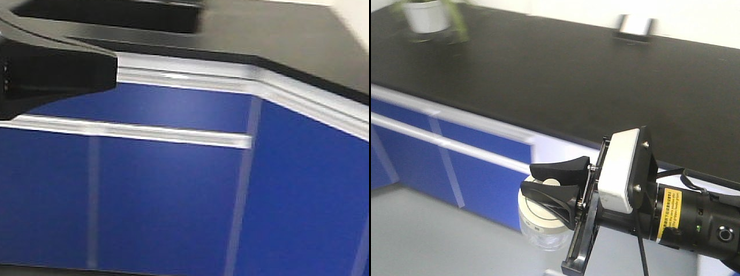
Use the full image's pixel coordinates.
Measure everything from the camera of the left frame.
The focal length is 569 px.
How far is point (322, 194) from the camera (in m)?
1.320
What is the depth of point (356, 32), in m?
1.604
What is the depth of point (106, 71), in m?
0.349
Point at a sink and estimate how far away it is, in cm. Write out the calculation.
Pixel: (111, 6)
Edge pixels: (27, 0), (200, 17)
Span in the image = sqrt((200 - 27)^2 + (17 - 0)^2) = 174 px
Real span: about 50.4 cm
Depth = focal length * real span / span in the image = 569 * 50.4 / 174 = 164.8 cm
